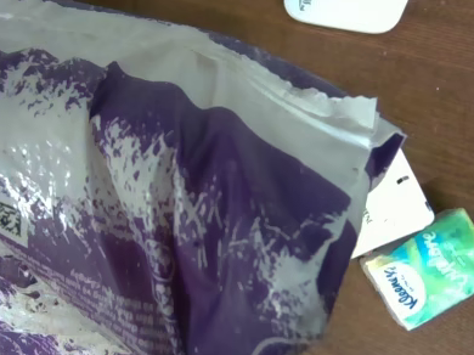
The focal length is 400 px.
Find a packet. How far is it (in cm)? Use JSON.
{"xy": [444, 264], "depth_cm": 25.3}
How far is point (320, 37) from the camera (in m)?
0.330
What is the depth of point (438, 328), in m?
0.275
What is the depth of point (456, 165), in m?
0.290
